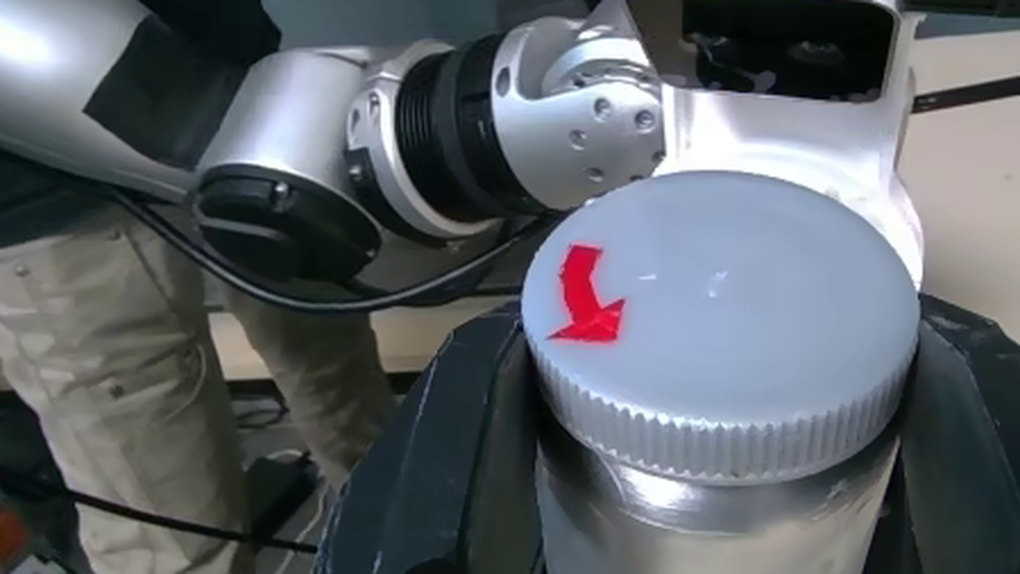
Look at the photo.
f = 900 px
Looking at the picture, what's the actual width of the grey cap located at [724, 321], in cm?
4.9 cm

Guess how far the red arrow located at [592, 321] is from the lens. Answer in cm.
11.4 cm

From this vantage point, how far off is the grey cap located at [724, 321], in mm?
114 mm

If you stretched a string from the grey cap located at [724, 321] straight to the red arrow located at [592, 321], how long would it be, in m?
0.017 m

